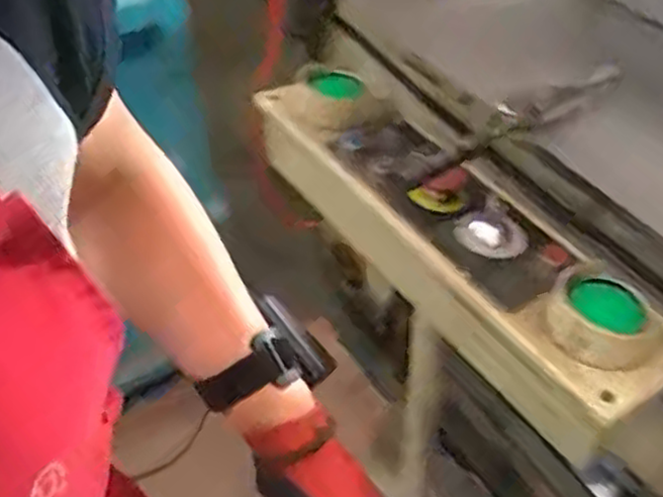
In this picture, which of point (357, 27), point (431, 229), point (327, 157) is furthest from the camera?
point (357, 27)

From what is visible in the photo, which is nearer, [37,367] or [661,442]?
[37,367]

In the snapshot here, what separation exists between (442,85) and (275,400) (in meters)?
0.64

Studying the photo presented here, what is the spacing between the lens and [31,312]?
0.20m

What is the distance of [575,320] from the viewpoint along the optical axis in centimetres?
60.5

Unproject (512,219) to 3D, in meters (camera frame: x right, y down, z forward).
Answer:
(0.184, -0.029, 0.745)

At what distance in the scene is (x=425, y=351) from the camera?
0.93 m

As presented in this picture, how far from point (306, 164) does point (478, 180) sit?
7.89 inches

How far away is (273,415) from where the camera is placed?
44.7cm

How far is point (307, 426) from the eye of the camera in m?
0.45

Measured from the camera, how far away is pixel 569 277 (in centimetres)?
62.7

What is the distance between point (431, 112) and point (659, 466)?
1.768ft

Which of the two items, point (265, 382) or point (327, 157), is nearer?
point (265, 382)

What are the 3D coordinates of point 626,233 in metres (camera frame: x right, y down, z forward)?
(0.323, -0.016, 0.799)

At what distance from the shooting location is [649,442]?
2.954ft

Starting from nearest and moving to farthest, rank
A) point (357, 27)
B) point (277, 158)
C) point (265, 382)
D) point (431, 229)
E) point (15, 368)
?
point (15, 368) → point (265, 382) → point (431, 229) → point (277, 158) → point (357, 27)

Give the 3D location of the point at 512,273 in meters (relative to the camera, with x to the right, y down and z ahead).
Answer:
(0.167, 0.023, 0.676)

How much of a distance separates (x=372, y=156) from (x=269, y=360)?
386mm

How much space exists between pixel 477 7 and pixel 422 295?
399 mm

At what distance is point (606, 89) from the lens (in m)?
0.80

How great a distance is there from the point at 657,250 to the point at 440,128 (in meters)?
0.34

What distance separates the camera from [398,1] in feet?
3.31
